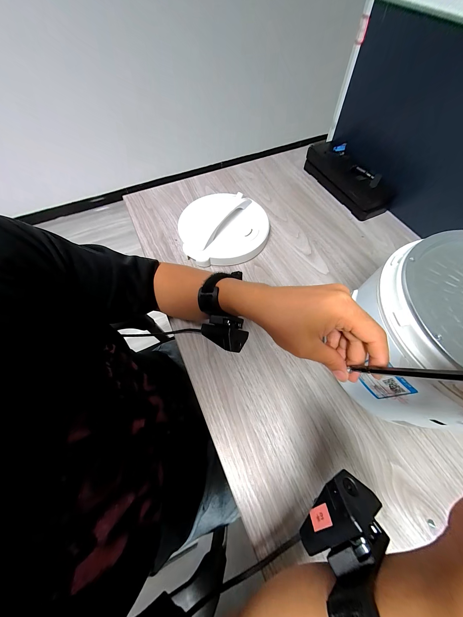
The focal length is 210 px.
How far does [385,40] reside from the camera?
37.0 cm

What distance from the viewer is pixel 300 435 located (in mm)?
310

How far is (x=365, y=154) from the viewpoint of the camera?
568 millimetres

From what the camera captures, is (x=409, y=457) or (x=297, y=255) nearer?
(x=409, y=457)

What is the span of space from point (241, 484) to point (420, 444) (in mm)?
267

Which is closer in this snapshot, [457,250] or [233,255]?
[457,250]

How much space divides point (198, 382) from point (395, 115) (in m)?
0.72

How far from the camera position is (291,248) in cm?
46.3

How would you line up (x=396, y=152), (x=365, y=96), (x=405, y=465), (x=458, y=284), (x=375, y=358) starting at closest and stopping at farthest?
(x=375, y=358)
(x=458, y=284)
(x=405, y=465)
(x=365, y=96)
(x=396, y=152)

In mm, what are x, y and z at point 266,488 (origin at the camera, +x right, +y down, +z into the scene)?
(47, 244, 284)

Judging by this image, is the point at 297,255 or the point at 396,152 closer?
the point at 297,255

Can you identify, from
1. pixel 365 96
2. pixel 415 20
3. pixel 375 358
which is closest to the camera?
pixel 375 358

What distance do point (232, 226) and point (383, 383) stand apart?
1.246 feet

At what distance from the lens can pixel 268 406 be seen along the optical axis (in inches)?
12.86

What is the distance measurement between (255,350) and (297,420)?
0.399 ft

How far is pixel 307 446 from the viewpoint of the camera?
304 millimetres

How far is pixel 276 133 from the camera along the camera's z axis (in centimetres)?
67.9

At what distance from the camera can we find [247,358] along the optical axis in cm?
35.8

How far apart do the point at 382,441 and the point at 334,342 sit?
0.697ft

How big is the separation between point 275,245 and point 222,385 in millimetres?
318

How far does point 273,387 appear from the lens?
0.34 m

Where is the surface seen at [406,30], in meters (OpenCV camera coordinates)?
(0.300, -0.476, 0.359)

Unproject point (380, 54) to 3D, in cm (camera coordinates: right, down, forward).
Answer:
(27.9, -47.4, 39.1)
